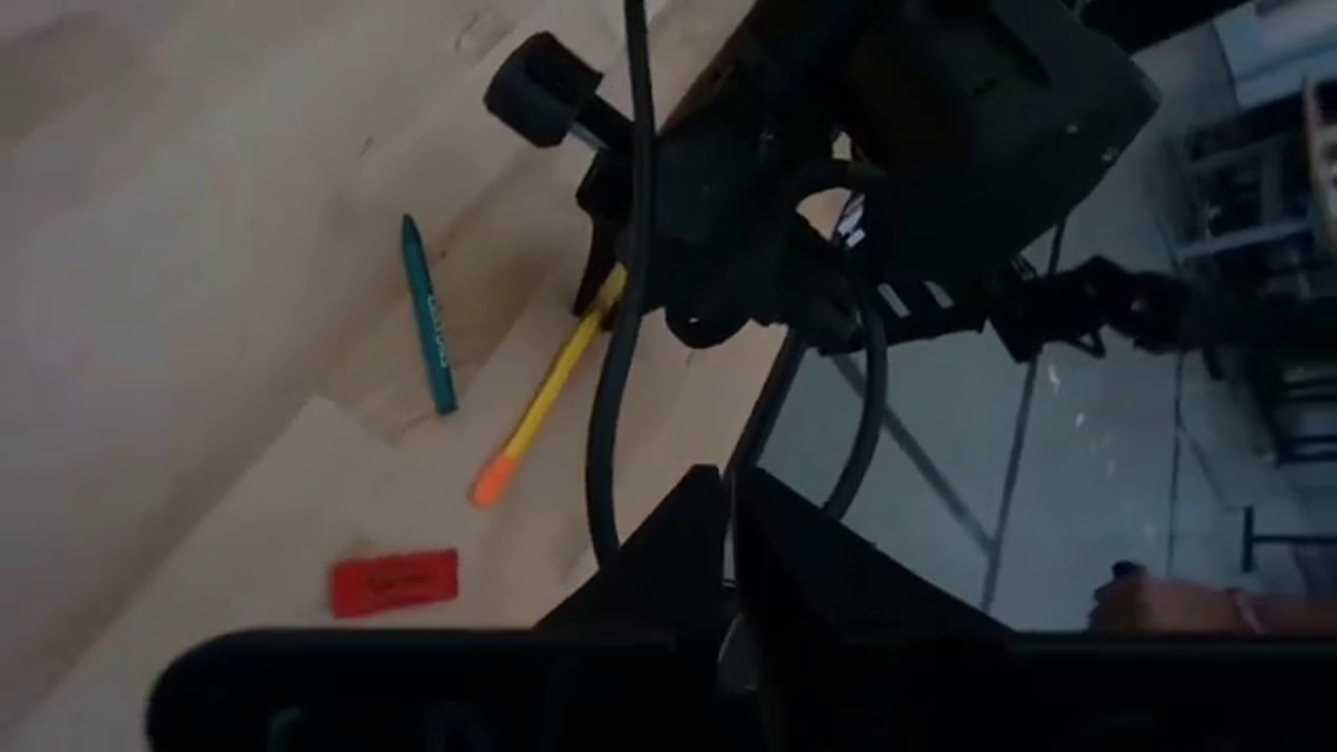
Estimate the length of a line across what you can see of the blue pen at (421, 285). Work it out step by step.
True span ≈ 8.7 cm
Edges: (407, 215), (447, 412)
Span in pixels = sqrt((447 - 407)^2 + (412 - 215)^2) = 201 px
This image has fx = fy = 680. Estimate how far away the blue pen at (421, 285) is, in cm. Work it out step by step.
Distance = focal length * true span / span in pixels = 680 * 8.7 / 201 = 29.4 cm
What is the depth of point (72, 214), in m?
0.22
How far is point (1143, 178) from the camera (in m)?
3.63
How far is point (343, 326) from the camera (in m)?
0.27
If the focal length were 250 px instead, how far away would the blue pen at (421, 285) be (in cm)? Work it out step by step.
Distance = focal length * true span / span in pixels = 250 * 8.7 / 201 = 10.8 cm
